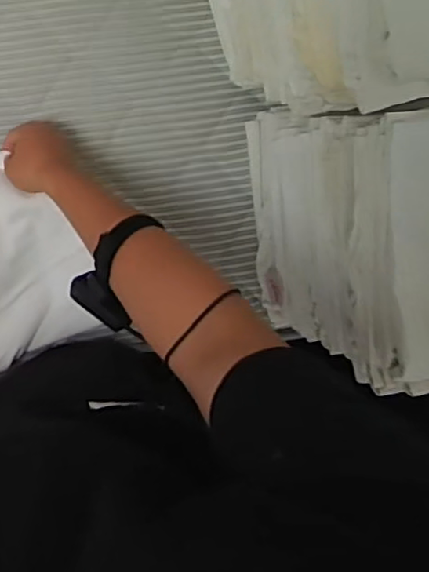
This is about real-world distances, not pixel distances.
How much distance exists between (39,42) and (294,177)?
365 millimetres

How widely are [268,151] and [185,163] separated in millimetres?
109

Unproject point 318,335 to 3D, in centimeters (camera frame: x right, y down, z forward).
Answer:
(12.1, 5.3, 82.0)

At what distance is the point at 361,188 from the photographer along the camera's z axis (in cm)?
64.1

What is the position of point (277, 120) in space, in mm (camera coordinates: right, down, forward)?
(77, -213, 791)

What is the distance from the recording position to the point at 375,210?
0.64 metres

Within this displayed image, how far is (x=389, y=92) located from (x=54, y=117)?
41.6 cm

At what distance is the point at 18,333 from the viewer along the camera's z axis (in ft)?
2.48

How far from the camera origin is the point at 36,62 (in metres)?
0.75

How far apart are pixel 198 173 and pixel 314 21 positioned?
0.29 m

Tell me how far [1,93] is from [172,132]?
23.1 centimetres

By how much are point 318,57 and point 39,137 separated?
301 mm

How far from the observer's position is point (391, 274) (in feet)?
2.11

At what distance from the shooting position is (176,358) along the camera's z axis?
21.03 inches

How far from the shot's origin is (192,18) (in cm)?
77.9

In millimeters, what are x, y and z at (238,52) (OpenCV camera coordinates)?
(29, -297, 770)

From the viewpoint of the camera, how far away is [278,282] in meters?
0.84

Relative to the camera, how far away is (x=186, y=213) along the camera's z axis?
84.2 cm
